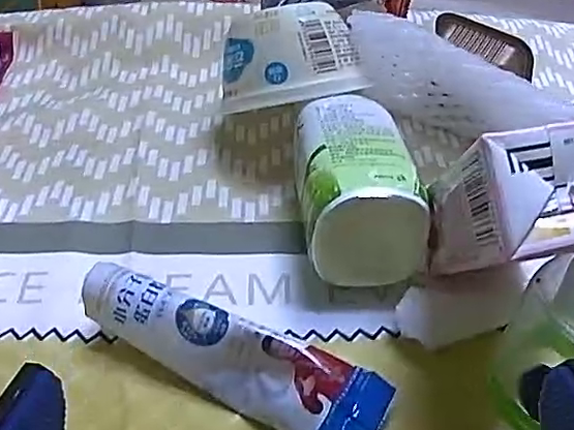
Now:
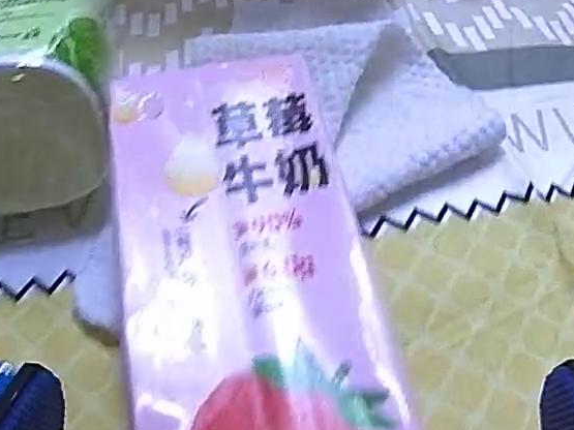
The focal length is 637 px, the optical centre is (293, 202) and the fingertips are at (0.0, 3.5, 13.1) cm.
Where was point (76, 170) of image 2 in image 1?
[402, 264]
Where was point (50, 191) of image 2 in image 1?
[384, 276]
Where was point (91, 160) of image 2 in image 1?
[413, 260]
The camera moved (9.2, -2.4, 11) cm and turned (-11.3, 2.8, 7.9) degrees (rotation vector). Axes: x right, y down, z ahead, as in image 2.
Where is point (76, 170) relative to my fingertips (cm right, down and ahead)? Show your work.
Match in image 1: (402, 264)
Lens distortion: small
With the camera's turn undone = (402, 264) rotated by (11.3, -2.8, -7.9) degrees = (369, 125)
Disparity in x = 369 - 76 = 293 px
Pixels from centre = 369 - 293 = 76 px
Depth = (focal length · move right - pixels from centre · move ahead) / disparity = (637 · 9.2 - 76 · 11) / 293 = (5860.4 - 836) / 293 = 5024.4 / 293 = 17.1 cm
Right of the camera ≈ -6.1 cm
Down from the camera ≈ -0.9 cm
Offset = (right, down, depth) - fingertips = (-6.1, -0.9, 17.1) - (0.0, 3.5, 13.1) = (-6.1, -4.4, 4.0) cm
Would closing now pinch that exact spot? no
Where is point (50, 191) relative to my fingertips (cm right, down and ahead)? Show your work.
Match in image 1: (384, 276)
Lens distortion: significant, but it mostly cancels in the depth
With the camera's turn undone = (384, 276) rotated by (11.3, -2.8, -7.9) degrees = (353, 139)
Disparity in x = 353 - 50 = 303 px
Pixels from centre = 353 - 293 = 60 px
Depth = (focal length · move right - pixels from centre · move ahead) / disparity = (637 · 9.2 - 60 · 11) / 303 = (5860.4 - 660) / 303 = 5200.4 / 303 = 17.2 cm
Right of the camera ≈ -6.9 cm
Down from the camera ≈ -0.3 cm
Offset = (right, down, depth) - fingertips = (-6.9, -0.3, 17.2) - (0.0, 3.5, 13.1) = (-6.9, -3.8, 4.1) cm
Would closing now pinch that exact spot? no
